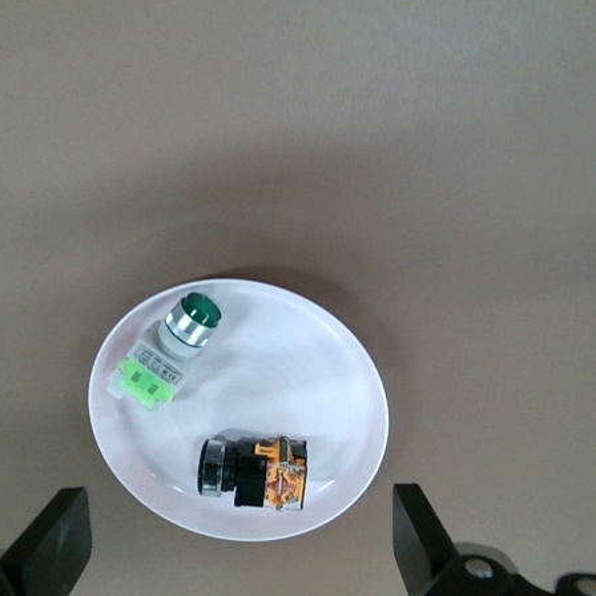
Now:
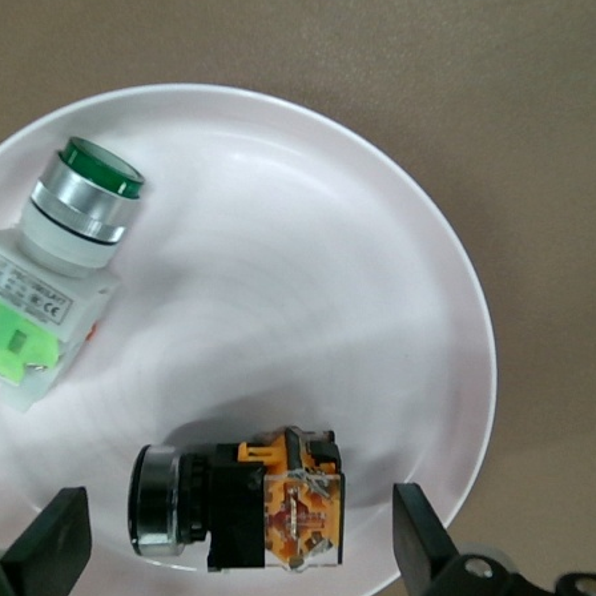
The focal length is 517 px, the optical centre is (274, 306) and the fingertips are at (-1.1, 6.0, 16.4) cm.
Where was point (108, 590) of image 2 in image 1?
[180, 511]
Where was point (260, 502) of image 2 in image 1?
[263, 475]
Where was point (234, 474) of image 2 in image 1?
[252, 461]
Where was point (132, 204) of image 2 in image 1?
[213, 329]
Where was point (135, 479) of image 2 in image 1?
[201, 457]
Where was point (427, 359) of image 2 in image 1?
[358, 409]
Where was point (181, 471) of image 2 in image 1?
[225, 455]
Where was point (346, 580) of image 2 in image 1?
[304, 518]
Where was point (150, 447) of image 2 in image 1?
[209, 440]
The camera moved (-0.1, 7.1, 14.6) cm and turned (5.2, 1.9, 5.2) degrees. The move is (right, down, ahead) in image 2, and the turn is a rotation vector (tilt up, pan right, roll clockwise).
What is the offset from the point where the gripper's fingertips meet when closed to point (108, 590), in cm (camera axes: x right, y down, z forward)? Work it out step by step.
In image 1: (180, 511)
Lens distortion: small
Corrected for the turn = (180, 511) rotated by (-5.2, -1.9, -5.2) degrees = (180, 578)
Shift in x = 180 - 108 = 72 px
Pixels from centre = 180 - 274 = -94 px
Depth = (focal length × move right - pixels from centre × move ahead) / shift = (517 × (-0.1) - (-94) × 14.6) / 72 = (-51.7 - (-1372.4)) / 72 = 1320.7 / 72 = 18.3 cm
Right of the camera = (x - centre x) × depth / focal length = (108 - 274) × 18.3 / 517 = -5.9 cm
Down from the camera = (y - centre y) × depth / focal length = (590 - 306) × 18.3 / 517 = 10.1 cm
From the fingertips = (right, down, depth) - fingertips = (-5.9, 10.1, 18.3) - (-1.1, 6.0, 16.4) = (-4.8, 4.1, 1.9) cm
Would closing now pinch that exact spot? no
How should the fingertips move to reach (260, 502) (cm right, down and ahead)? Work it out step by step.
In image 1: (263, 475)
Lens distortion: small, but the parallax is too slight for a reliable depth
Depth ≈ 15.9 cm
Right of the camera = (x - centre x) × depth / focal length = (260 - 274) × 15.9 / 517 = -0.4 cm
Down from the camera = (y - centre y) × depth / focal length = (502 - 306) × 15.9 / 517 = 6.0 cm
From the fingertips = (right, down, depth) - fingertips = (-0.4, 6.0, 15.9) - (-1.1, 6.0, 16.4) = (0.7, 0.0, -0.5) cm
Would closing now pinch that exact spot? yes
